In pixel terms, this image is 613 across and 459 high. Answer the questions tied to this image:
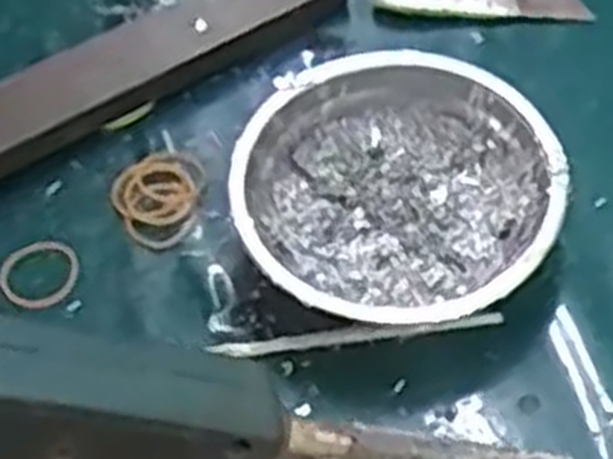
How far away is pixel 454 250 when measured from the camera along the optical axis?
46.1 centimetres

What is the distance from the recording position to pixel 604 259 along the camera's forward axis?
467mm

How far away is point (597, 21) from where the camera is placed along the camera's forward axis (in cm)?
54.0

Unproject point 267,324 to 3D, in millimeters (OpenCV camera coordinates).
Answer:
(-15, 38, 456)

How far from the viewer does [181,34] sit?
0.524m

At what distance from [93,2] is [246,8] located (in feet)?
0.272

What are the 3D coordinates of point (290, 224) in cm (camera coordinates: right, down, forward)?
(-0.6, -0.2, 47.3)

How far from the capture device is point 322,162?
490 millimetres

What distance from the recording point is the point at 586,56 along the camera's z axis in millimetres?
532

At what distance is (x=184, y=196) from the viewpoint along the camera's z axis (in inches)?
19.69

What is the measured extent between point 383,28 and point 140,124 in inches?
4.85

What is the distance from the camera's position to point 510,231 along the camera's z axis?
45.3 cm

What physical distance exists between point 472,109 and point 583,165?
0.060m

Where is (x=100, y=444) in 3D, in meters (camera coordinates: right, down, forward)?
(-0.042, 0.045, 0.244)

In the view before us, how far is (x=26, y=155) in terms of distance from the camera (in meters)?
0.497
